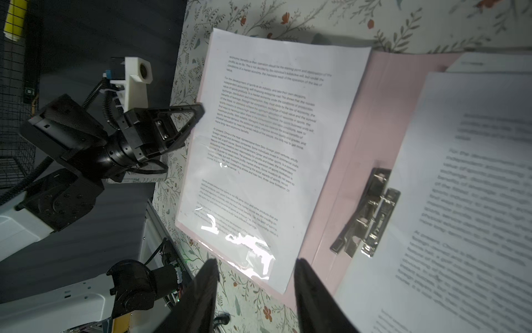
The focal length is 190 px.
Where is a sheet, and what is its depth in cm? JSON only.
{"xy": [279, 89], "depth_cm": 25.1}
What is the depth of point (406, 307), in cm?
16.4
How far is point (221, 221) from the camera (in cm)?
30.4
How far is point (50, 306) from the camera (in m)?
0.308
